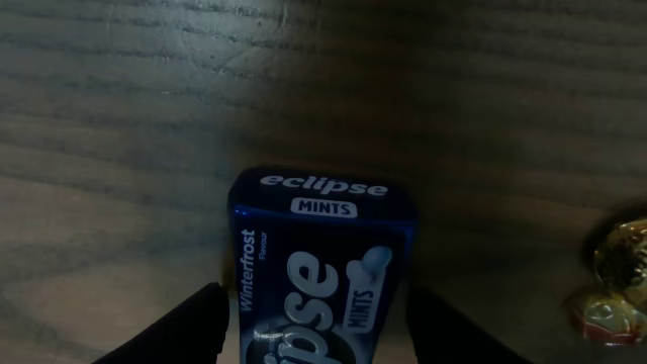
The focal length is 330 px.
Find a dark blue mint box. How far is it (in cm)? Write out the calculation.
Pixel: (325, 225)
Edges: (236, 265), (406, 265)
Span in the image = 406 - 236 = 170 px
Actual span ≈ 3.6 cm
Distance from the camera = focal length * actual span / span in the image = 330 * 3.6 / 170 = 7.0 cm
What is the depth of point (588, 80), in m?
0.073
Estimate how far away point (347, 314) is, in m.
0.072
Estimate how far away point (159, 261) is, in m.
0.096
